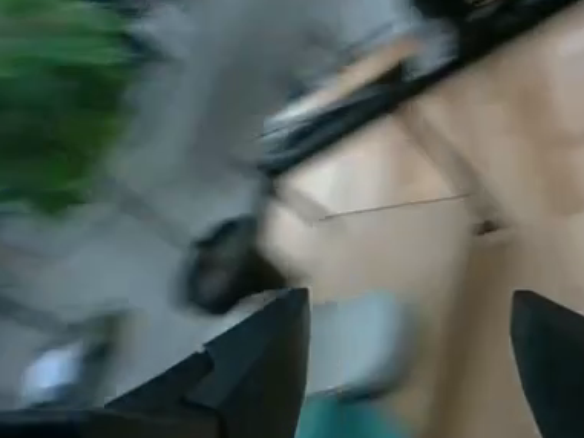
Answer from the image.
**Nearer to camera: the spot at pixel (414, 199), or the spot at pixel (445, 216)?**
the spot at pixel (445, 216)

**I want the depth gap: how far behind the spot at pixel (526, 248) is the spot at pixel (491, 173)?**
7.3 cm

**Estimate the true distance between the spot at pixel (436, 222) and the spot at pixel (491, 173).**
9.5 cm

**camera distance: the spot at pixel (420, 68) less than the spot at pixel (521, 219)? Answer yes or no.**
no

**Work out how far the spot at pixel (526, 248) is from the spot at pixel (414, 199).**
15.3 cm

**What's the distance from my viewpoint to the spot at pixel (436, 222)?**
41.4 cm

